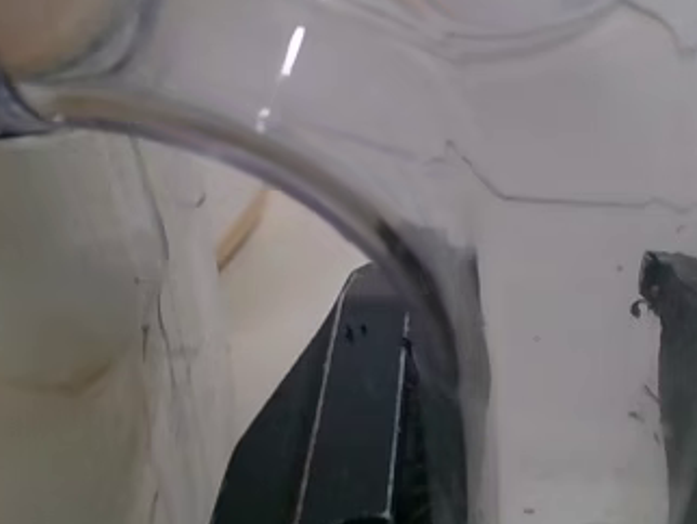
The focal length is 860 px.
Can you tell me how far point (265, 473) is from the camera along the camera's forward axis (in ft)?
0.210

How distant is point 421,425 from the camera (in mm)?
68

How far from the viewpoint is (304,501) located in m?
0.062

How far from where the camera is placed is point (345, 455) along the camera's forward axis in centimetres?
6.4
